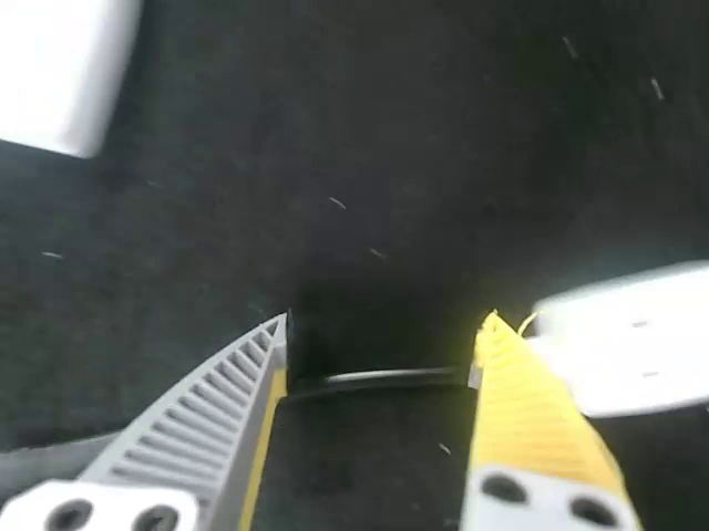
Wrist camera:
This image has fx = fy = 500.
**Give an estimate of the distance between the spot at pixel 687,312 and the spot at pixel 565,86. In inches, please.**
About 2.6 in.

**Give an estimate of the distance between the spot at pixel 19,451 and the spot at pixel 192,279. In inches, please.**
About 2.4 in.

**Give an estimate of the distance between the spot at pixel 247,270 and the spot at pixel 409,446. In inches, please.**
About 2.5 in.

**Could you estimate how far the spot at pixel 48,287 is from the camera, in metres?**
About 0.130 m.

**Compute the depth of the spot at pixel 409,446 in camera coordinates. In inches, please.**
About 5.3 in.

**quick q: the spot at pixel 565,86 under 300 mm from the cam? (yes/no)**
Yes.

